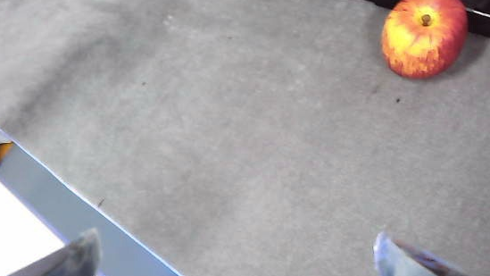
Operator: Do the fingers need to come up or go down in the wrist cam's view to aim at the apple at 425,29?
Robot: It has to go up to point at the apple at 425,29.
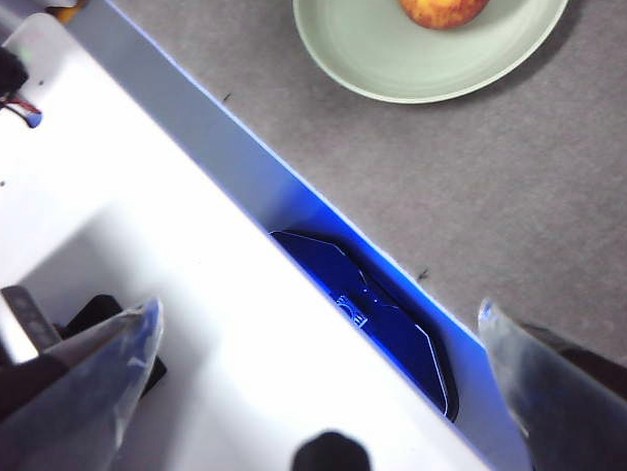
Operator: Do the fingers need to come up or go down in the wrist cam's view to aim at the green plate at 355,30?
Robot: It has to go up to point at the green plate.
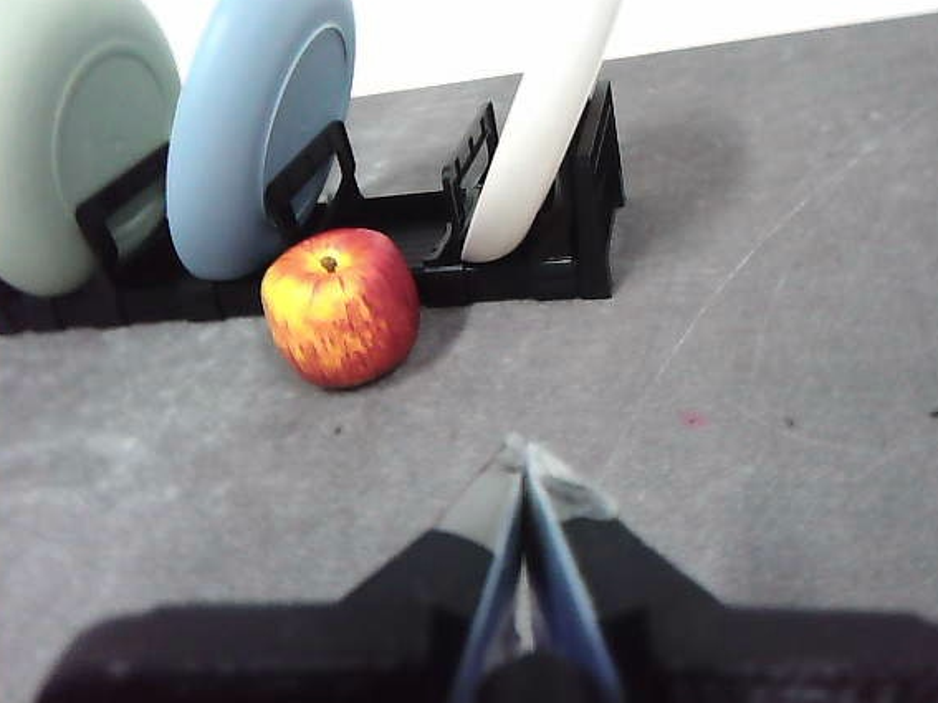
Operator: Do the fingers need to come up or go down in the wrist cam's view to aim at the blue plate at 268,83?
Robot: It has to go up to point at the blue plate at 268,83.
